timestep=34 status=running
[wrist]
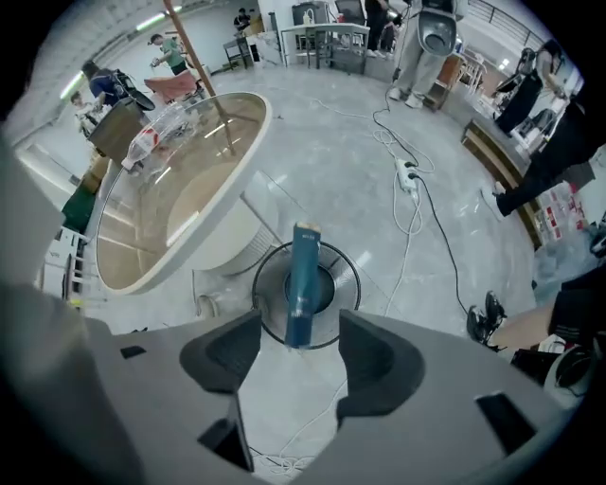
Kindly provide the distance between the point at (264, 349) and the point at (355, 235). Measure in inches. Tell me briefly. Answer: It comes to 23.6 inches.
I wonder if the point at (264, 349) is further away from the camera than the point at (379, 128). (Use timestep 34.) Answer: no
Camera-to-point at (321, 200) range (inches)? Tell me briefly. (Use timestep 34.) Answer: Close to 25.8 inches.
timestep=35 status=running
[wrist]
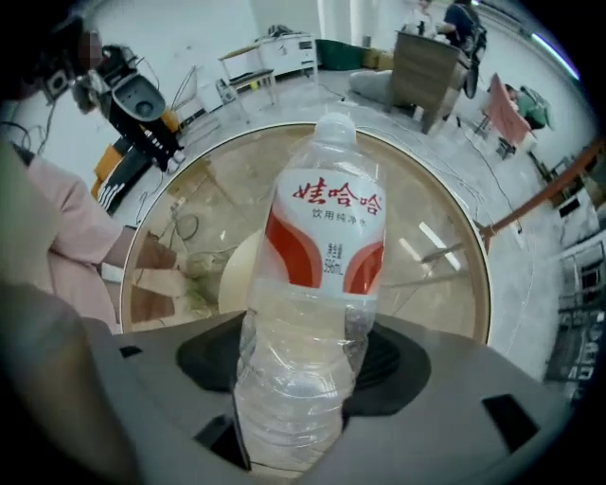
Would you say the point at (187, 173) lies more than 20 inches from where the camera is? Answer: no
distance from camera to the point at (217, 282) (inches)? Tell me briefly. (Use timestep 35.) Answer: I'd say 24.4 inches.
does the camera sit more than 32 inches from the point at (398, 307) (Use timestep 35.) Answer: no
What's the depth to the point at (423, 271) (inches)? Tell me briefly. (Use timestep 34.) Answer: Close to 20.2 inches.
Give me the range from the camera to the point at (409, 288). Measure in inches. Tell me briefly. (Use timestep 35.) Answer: Roughly 19.3 inches from the viewpoint.
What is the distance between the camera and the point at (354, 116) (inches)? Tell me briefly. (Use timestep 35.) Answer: Estimated at 37.7 inches.
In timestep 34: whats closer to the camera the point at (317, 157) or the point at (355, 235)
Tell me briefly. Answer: The point at (355, 235) is nearer.
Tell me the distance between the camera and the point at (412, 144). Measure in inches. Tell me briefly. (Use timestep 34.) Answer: Somewhere near 29.2 inches.
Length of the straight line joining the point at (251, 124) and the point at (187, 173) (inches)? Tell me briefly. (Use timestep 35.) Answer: Around 50.4 inches, point to point.
